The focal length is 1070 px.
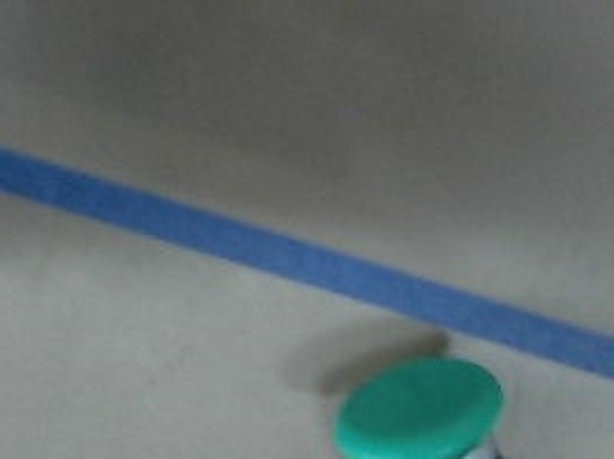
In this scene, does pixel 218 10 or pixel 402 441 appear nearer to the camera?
pixel 218 10

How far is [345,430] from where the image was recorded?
249 millimetres

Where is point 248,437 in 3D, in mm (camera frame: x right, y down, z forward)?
(-14, 47, 248)

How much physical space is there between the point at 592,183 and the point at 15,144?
128mm

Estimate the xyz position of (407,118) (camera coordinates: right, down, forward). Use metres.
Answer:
(0.022, -0.024, 0.235)

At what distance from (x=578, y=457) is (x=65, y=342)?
12.2 centimetres

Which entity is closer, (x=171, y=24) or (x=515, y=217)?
(x=171, y=24)

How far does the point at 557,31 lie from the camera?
23.5 cm

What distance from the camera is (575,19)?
0.772 feet

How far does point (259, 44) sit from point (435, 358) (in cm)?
8.2

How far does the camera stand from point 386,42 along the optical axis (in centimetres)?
23.1

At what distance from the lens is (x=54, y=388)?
239 mm

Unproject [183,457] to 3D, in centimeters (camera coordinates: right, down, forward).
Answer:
(-2.8, 5.2, 24.7)

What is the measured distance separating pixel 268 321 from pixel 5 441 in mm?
65

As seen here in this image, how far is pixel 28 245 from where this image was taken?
23.1 cm

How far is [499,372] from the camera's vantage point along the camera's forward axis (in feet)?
0.828

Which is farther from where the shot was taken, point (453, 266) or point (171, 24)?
point (453, 266)

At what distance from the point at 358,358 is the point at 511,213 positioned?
4.8 centimetres

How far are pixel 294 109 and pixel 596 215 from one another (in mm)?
73

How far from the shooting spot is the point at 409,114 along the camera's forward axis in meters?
0.235

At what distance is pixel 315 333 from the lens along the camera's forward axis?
244 mm
